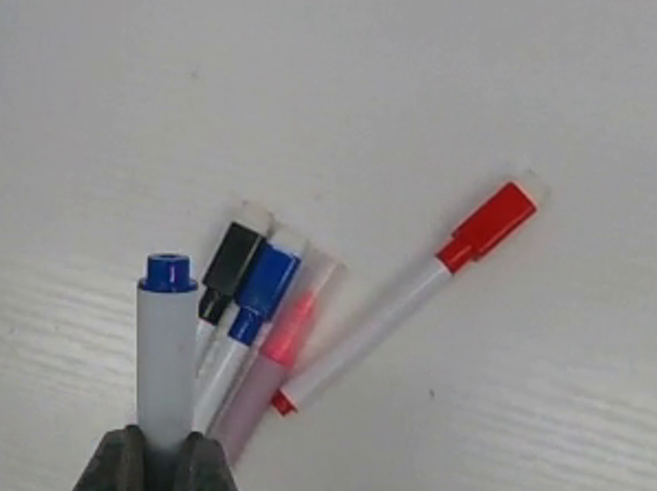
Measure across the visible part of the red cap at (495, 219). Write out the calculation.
Actual size ≈ 3.3 cm
Opposite edges: (445, 263), (525, 193)
Size in the image = √((525 - 445)² + (263 - 193)²) = 106 px
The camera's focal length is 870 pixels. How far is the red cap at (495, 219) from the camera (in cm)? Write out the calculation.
Distance = focal length · actual size / size in the image = 870 · 3.3 / 106 = 27.1 cm
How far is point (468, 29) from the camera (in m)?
0.285
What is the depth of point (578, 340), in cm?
27.8
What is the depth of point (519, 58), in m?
0.284
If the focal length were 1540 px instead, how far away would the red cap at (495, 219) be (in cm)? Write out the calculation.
Distance = focal length · actual size / size in the image = 1540 · 3.3 / 106 = 47.9 cm
